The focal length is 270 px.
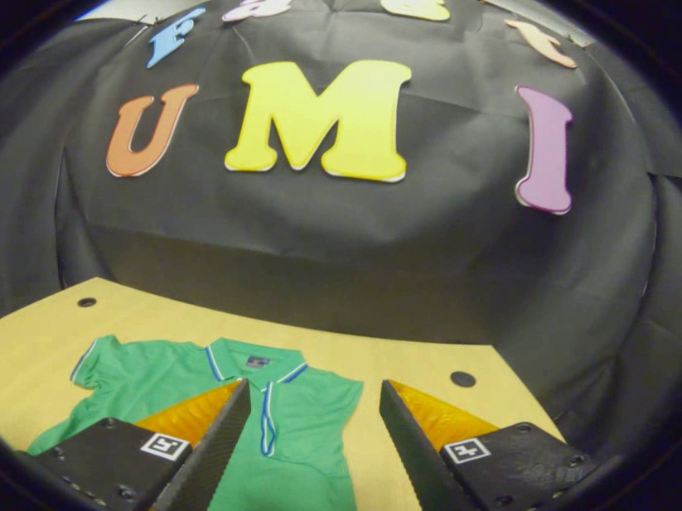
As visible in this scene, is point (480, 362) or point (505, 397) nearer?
point (505, 397)

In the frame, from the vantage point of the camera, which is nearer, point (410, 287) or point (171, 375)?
point (171, 375)

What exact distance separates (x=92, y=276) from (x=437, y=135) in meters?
1.023

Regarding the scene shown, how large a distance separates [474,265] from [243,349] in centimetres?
46.1

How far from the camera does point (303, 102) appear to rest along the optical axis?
1.450ft

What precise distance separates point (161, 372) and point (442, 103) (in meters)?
0.724

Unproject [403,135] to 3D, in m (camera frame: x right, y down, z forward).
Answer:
(0.117, -0.249, 0.429)

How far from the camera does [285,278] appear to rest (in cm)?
50.7

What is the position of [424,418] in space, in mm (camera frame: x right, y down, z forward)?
(39, 81, 92)

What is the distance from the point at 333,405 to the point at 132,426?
317mm

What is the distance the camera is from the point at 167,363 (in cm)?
31.8

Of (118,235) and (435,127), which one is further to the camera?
(118,235)

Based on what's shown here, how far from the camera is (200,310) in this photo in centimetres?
53.4

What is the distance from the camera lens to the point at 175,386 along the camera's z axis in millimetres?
276

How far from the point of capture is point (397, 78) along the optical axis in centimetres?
41.4

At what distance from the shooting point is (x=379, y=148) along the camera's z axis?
43.8 cm

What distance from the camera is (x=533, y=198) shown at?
38.6 cm
